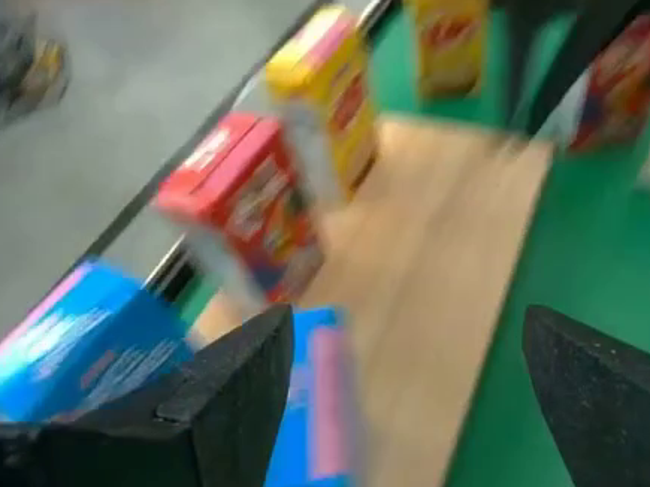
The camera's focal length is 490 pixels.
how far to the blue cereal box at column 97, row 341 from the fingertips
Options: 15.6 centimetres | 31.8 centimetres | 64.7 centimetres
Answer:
15.6 centimetres
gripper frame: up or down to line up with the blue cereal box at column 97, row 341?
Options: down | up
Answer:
down
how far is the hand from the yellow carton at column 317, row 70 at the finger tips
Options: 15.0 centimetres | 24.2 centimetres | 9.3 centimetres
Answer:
24.2 centimetres
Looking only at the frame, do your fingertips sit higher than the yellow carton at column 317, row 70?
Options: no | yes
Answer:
no
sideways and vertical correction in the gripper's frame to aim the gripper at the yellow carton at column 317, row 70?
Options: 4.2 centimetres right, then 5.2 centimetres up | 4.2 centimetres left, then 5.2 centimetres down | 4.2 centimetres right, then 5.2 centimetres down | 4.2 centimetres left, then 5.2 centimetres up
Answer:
4.2 centimetres left, then 5.2 centimetres up
